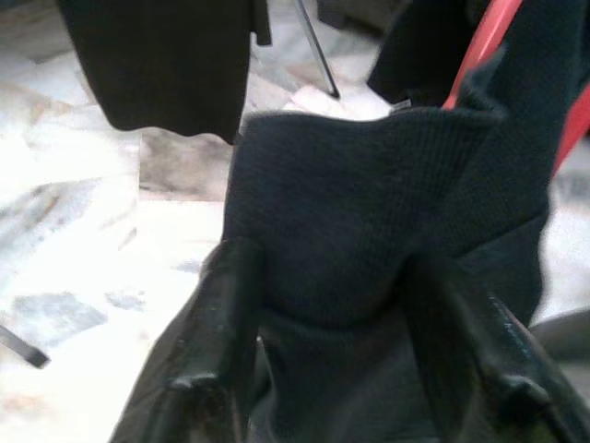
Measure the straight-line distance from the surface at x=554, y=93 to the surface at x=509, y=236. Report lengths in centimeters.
about 3.7 centimeters
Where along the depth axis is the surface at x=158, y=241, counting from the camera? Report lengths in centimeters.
about 89.4 centimeters
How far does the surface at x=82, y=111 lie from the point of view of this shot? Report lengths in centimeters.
about 113.0 centimeters
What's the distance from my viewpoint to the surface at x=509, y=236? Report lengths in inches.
about 4.0 inches
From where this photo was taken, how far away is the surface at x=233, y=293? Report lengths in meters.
about 0.070 meters
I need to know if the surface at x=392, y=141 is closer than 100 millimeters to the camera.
yes
